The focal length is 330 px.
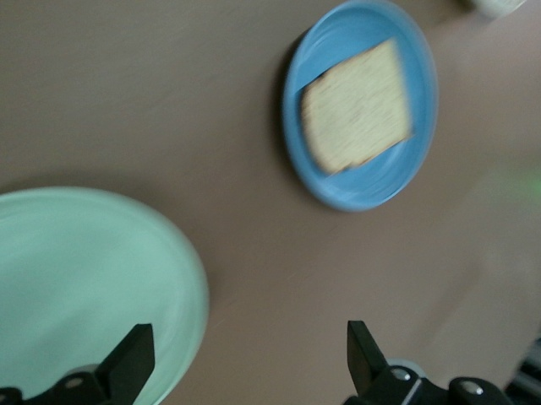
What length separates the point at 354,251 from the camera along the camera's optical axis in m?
0.39

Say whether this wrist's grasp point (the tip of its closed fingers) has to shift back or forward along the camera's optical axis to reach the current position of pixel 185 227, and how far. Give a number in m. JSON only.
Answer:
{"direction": "forward", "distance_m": 0.114}

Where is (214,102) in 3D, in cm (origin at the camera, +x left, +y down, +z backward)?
(4.9, -8.7, -27.4)

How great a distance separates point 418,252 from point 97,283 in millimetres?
398

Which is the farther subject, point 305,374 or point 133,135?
point 305,374

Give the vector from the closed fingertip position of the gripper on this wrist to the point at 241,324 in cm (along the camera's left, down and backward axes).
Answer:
(2.1, 5.5, -16.0)

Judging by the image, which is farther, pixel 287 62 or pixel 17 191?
pixel 287 62

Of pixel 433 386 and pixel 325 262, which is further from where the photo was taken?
pixel 325 262

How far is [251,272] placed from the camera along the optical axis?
0.32 m

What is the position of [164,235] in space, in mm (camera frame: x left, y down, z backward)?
(84, 23, -254)

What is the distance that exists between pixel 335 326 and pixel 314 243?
0.12 metres

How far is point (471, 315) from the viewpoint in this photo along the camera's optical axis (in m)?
0.58

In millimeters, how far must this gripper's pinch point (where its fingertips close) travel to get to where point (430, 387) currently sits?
86

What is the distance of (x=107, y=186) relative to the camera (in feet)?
0.80

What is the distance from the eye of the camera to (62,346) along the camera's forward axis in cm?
23.8

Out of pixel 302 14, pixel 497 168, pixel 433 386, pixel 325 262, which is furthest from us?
pixel 497 168

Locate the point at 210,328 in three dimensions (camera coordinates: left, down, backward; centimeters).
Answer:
(5.9, 11.5, -30.7)

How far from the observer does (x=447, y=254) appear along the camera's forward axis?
500 mm

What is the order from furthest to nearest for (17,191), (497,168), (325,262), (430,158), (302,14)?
(497,168)
(430,158)
(325,262)
(302,14)
(17,191)

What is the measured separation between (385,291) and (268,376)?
18.9 cm

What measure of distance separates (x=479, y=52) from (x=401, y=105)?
0.22m

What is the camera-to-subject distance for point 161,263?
26.0 cm

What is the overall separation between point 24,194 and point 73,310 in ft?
0.30

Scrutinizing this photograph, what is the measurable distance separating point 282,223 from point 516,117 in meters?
0.48

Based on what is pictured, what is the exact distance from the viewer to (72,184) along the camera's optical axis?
23.0cm

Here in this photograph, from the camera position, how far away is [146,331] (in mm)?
143

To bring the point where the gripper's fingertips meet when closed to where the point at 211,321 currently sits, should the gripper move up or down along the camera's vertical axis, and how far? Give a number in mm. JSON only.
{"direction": "down", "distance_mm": 47}
